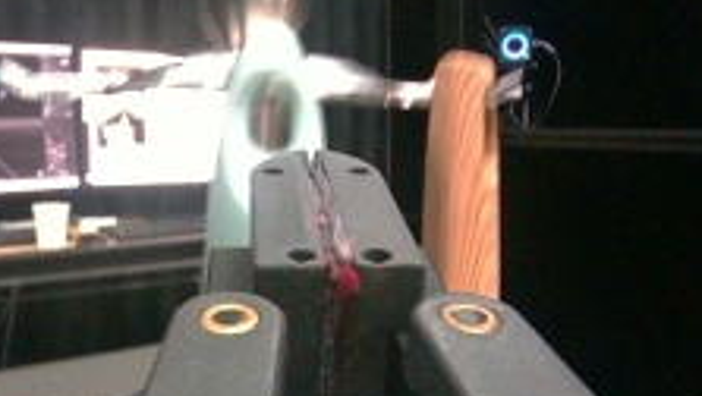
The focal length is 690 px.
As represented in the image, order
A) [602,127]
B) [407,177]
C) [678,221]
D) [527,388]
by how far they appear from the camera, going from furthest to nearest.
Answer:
[407,177], [602,127], [678,221], [527,388]

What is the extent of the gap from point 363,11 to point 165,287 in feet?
4.188

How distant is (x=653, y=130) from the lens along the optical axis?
1.298 m

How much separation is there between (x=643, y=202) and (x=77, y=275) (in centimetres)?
103.2

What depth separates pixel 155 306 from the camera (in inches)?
79.86

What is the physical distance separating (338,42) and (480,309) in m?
2.516

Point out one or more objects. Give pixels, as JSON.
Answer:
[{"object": "wooden handle", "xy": [464, 174]}]

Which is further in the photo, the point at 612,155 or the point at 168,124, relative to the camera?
the point at 168,124

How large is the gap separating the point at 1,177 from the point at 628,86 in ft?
4.310

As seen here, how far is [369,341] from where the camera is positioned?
0.085m

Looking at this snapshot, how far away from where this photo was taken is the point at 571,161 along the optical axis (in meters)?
1.466

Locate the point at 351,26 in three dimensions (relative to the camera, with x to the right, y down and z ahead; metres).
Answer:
(-0.008, -0.635, 2.555)

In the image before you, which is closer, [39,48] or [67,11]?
[39,48]

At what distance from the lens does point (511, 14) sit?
5.128ft

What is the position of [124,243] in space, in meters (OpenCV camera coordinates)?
(-0.391, 0.079, 1.136)

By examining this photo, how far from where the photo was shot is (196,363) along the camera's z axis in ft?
0.212

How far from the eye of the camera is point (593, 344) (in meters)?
1.455

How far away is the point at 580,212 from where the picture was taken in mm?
1456
